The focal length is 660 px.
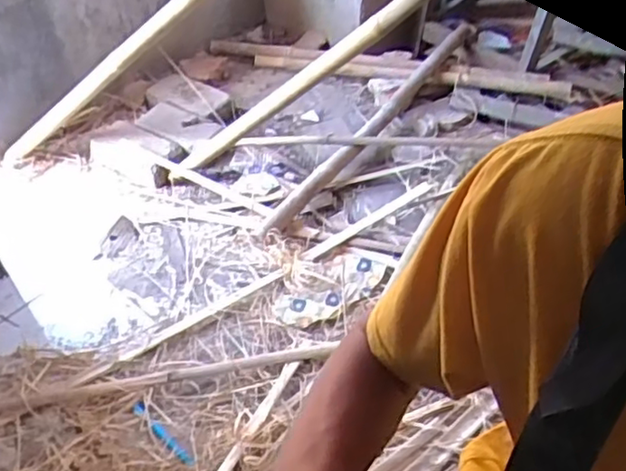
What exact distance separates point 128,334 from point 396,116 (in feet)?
2.725

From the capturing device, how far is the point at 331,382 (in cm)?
50.0

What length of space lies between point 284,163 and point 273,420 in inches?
26.75

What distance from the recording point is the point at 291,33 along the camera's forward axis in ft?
6.639

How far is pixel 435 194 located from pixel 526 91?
0.507 meters

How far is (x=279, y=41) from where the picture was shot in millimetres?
1978

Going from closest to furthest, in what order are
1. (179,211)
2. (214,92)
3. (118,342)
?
(118,342), (179,211), (214,92)

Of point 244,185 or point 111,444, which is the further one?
point 244,185

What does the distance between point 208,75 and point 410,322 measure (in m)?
1.483

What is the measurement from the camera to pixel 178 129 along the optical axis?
1.589 metres

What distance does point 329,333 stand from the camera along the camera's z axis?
3.852 ft

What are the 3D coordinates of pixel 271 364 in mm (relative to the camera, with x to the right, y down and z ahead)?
(-69, 217, 1118)

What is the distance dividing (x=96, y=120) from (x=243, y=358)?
866 mm

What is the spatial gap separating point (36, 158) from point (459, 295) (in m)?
1.408

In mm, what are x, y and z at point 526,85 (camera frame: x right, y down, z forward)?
(549, -384, 1703)

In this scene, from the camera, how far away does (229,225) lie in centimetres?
138.6

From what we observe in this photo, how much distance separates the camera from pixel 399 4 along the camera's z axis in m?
1.214

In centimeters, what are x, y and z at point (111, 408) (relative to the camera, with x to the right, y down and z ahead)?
(-32.8, 28.1, 108.2)

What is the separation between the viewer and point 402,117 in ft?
5.355

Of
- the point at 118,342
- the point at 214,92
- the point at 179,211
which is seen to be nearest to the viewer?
the point at 118,342

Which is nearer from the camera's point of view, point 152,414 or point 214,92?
point 152,414

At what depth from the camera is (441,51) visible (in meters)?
1.729

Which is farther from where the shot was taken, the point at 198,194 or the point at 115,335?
the point at 198,194
